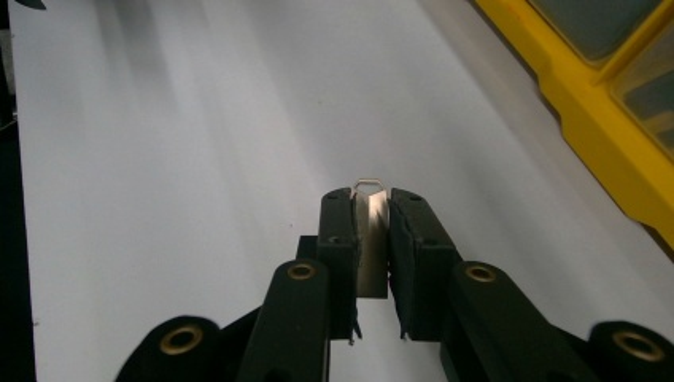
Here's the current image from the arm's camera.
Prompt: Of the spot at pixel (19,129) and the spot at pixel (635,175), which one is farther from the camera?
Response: The spot at pixel (19,129).

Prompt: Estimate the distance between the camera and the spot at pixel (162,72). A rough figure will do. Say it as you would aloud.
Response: Twenty-two centimetres.

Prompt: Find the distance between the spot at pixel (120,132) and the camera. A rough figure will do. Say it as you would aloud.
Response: Twenty centimetres.

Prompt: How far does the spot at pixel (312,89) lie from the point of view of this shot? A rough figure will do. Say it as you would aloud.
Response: Twenty centimetres.

